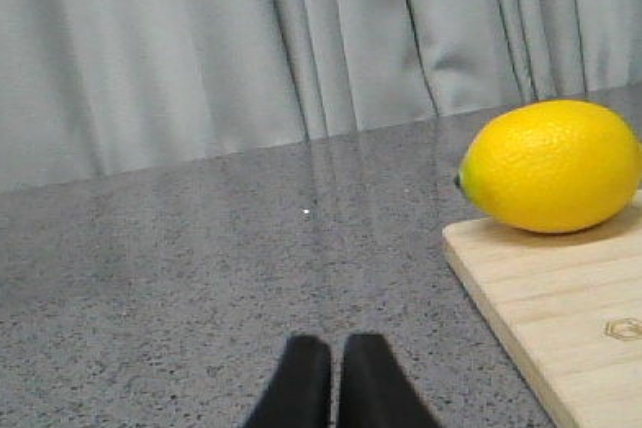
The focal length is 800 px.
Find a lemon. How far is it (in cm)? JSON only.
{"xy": [552, 166], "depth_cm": 37.3}
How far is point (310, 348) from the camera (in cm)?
10.6
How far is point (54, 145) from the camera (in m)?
0.727
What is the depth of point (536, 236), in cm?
40.4
